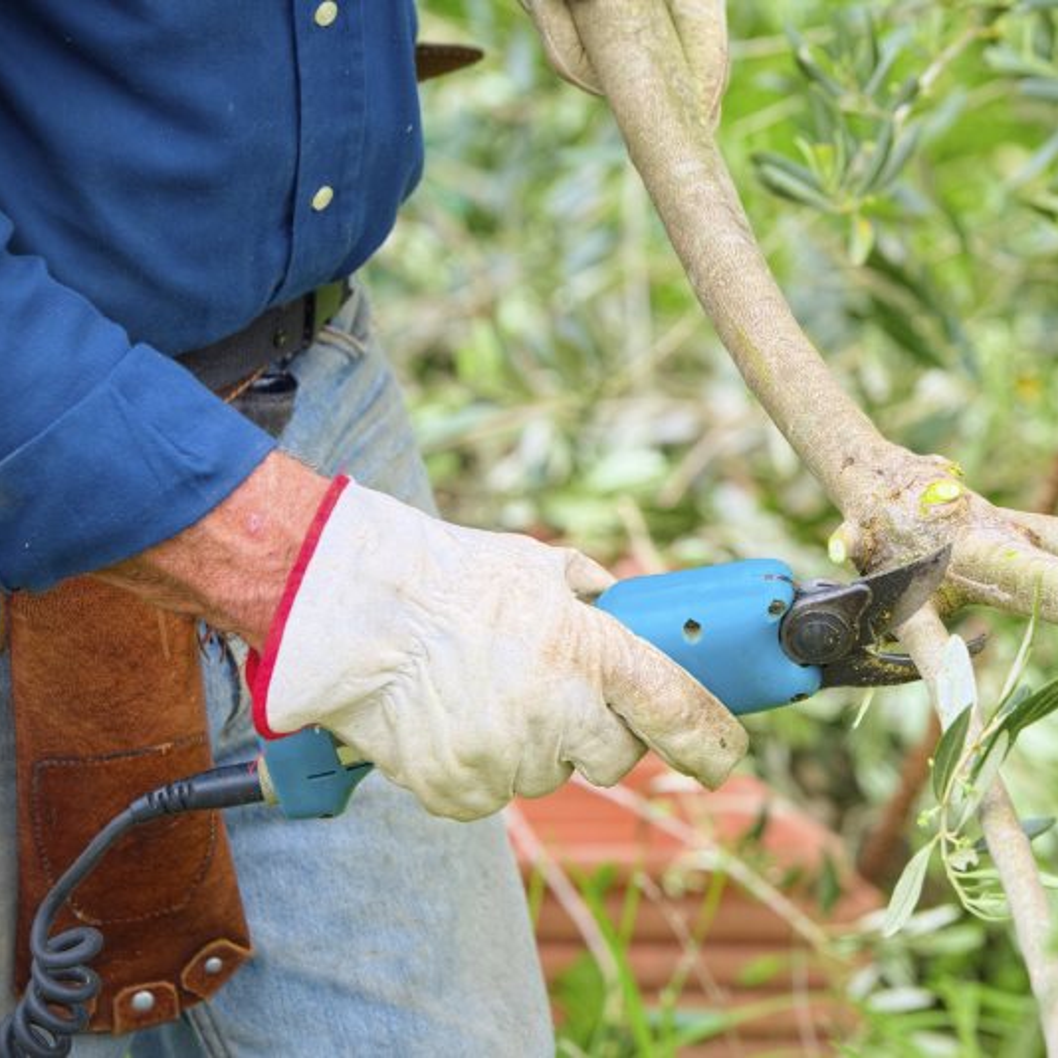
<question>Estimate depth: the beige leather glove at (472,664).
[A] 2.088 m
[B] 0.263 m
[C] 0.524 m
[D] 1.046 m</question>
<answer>D</answer>
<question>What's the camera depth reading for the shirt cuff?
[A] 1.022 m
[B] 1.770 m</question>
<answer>A</answer>
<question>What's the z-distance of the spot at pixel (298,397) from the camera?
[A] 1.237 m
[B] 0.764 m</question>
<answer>A</answer>
